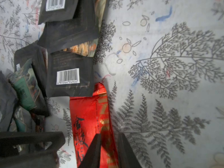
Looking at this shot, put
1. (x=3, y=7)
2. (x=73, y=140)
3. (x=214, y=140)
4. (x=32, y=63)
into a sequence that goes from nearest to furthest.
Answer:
(x=214, y=140), (x=73, y=140), (x=32, y=63), (x=3, y=7)

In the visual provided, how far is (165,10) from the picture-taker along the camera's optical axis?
8.5cm

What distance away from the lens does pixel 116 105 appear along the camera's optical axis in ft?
0.346

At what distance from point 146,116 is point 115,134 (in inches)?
1.58

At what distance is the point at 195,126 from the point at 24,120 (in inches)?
8.69

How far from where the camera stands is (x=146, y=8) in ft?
0.295

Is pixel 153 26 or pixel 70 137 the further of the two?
pixel 70 137

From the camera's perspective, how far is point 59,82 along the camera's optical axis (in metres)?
0.119

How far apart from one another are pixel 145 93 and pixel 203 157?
0.065 meters

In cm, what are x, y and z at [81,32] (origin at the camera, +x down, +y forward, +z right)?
(-5.0, 9.9, -3.2)

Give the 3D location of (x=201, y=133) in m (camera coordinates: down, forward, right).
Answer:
(0.038, 0.080, 0.072)

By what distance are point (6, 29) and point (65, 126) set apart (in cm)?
21.7

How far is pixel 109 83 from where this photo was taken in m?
0.107

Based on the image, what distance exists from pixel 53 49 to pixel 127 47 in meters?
0.093

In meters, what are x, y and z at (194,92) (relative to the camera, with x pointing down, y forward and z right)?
(0.007, 0.080, 0.067)

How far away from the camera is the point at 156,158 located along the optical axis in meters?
0.093

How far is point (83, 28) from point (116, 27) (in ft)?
0.113

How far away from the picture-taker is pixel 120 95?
10.3 cm

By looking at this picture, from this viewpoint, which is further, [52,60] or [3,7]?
[3,7]

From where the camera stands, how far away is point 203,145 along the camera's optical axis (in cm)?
7.9

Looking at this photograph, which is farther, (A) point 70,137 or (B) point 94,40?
(A) point 70,137

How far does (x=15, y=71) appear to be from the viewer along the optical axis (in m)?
0.162

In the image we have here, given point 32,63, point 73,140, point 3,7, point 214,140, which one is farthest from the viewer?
point 3,7
